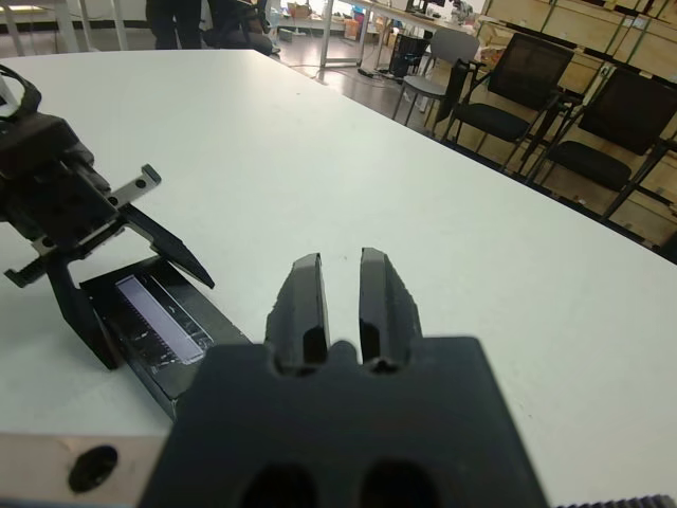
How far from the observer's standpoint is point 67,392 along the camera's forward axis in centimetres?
17.6

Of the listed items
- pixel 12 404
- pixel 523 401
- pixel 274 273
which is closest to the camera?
pixel 12 404

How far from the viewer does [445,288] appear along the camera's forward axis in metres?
0.287

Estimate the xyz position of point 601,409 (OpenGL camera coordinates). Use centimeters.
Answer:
(18.5, -10.1, -22.8)

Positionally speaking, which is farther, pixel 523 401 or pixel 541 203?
pixel 541 203

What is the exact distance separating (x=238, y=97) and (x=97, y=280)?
1.392 ft

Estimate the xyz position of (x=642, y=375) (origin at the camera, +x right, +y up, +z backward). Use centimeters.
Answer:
(24.5, -8.7, -25.7)

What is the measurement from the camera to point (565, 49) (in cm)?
186.2

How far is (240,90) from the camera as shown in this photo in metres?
0.532

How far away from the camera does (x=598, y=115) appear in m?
1.851

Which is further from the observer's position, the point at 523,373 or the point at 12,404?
the point at 523,373

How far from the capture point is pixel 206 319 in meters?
0.195

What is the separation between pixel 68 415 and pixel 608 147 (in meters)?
2.545

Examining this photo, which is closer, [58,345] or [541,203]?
[58,345]

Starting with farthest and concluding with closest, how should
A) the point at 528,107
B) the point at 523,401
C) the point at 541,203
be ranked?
the point at 528,107 → the point at 541,203 → the point at 523,401

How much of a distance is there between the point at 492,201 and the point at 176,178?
38.3 centimetres

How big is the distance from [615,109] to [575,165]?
48.9cm

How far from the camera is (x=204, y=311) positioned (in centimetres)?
19.9

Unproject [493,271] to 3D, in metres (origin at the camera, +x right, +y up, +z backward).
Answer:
(0.145, 0.000, -0.316)

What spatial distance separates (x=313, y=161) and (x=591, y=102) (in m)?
2.257

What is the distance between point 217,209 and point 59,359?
17.4 centimetres

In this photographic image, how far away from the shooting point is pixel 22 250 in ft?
0.771

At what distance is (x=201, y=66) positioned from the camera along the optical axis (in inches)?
23.08
